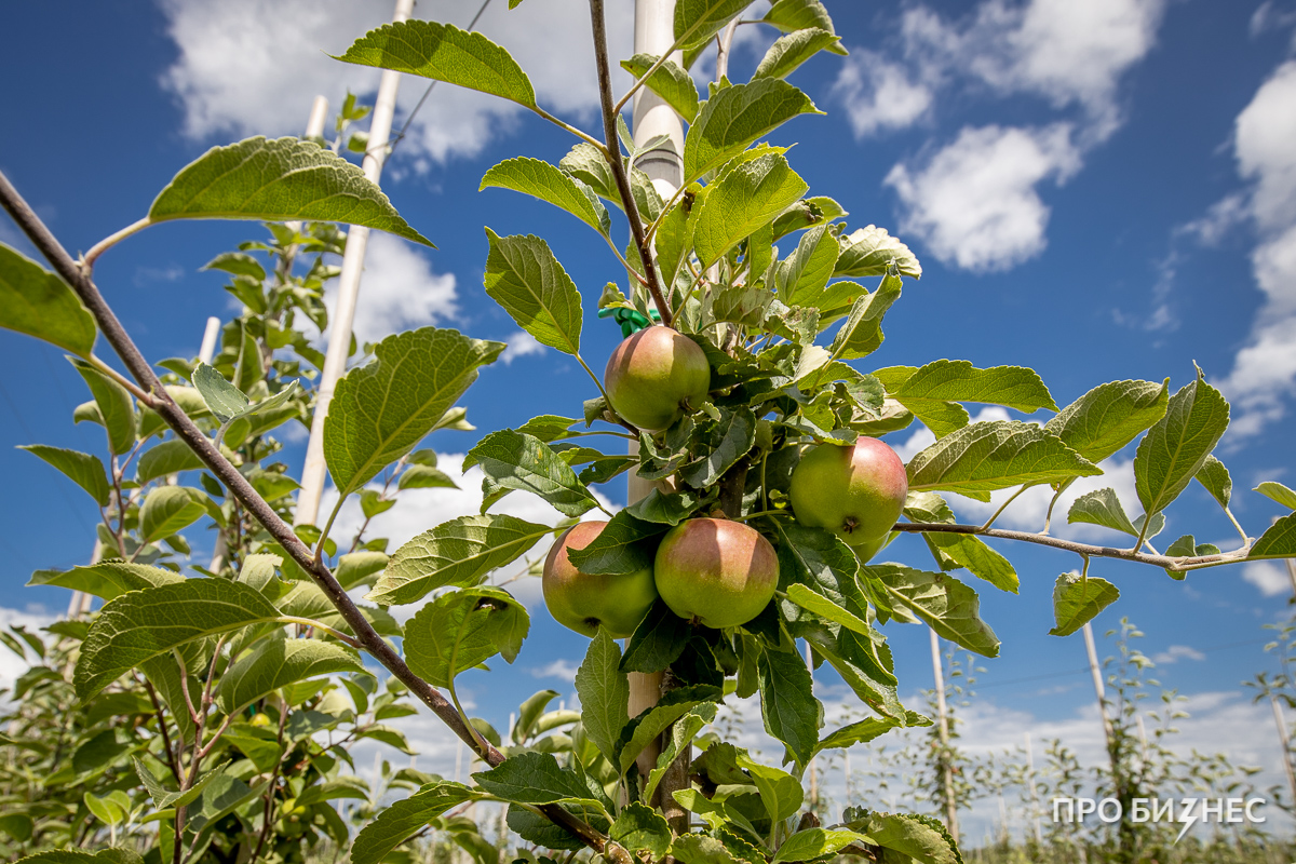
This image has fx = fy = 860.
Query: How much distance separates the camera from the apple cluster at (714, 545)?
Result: 0.420 meters
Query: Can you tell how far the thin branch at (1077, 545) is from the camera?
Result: 0.475 meters
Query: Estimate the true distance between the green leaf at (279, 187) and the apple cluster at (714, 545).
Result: 0.247 meters
